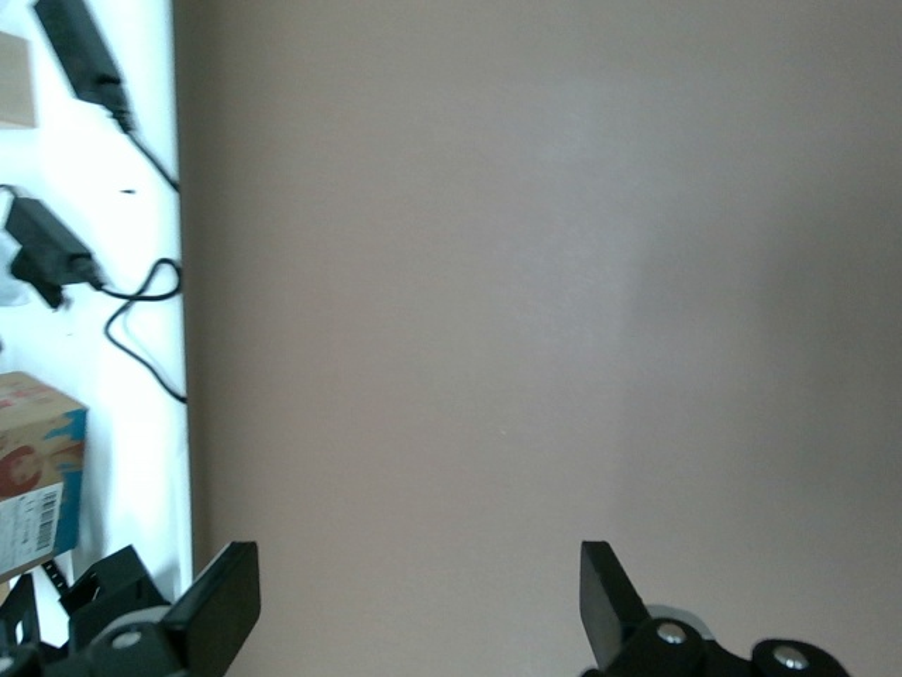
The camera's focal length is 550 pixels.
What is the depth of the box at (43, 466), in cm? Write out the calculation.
Actual size ≈ 21.5 cm
Edge pixels: (43, 384), (43, 560)
Apparent size = 560 - 384 = 176 px
Depth = focal length · actual size / apparent size = 550 · 21.5 / 176 = 67.2 cm
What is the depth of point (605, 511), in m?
0.426
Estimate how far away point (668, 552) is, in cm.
41.2
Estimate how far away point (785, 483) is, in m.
0.375
